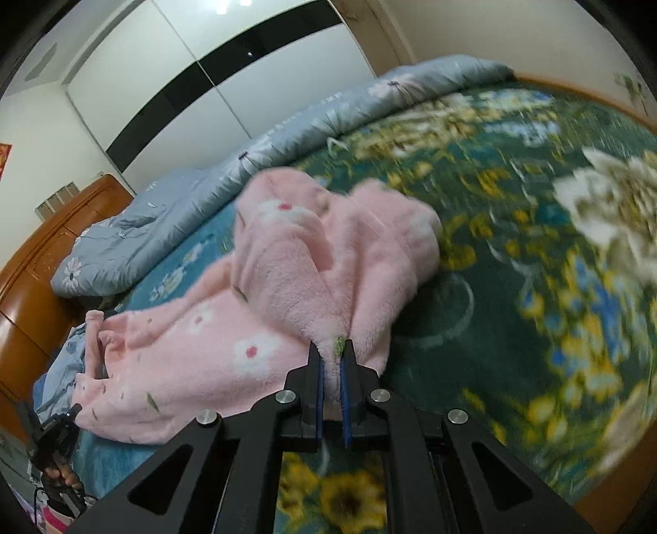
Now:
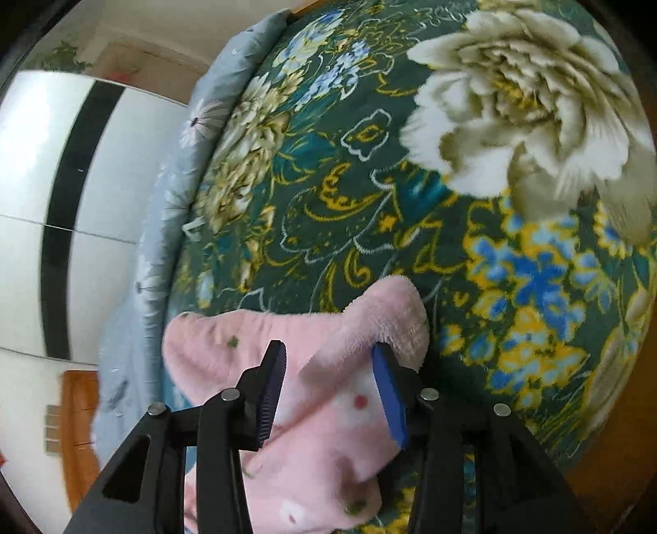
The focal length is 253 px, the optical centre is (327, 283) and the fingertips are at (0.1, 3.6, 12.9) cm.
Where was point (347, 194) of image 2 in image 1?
[500, 187]
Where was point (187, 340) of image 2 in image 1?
[289, 181]
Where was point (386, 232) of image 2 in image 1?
[518, 220]
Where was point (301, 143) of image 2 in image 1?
[477, 146]
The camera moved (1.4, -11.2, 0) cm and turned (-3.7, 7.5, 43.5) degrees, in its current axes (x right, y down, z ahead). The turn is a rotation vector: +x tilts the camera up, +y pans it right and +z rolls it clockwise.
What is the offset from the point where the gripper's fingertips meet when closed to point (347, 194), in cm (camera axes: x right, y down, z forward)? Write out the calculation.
Match in image 1: (500, 187)
Lens distortion: too large to triangulate
Depth by eye ≈ 19.2 cm
Right of the camera ≈ 1.6 cm
Down from the camera ≈ -7.1 cm
Offset = (right, down, depth) − fingertips = (1.6, -7.1, 19.2) − (0.1, 3.6, 12.9) = (1.5, -10.7, 6.3) cm
Would closing now pinch that exact spot? no
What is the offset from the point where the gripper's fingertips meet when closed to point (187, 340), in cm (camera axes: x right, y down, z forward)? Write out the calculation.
Match in image 1: (289, 181)
Lens distortion: too large to triangulate
Depth by eye ≈ 23.7 cm
Right of the camera ≈ -15.2 cm
Down from the camera ≈ 6.1 cm
Offset = (right, down, depth) − fingertips = (-15.2, 6.1, 23.7) − (0.1, 3.6, 12.9) = (-15.3, 2.5, 10.8) cm
Would closing now pinch that exact spot? no
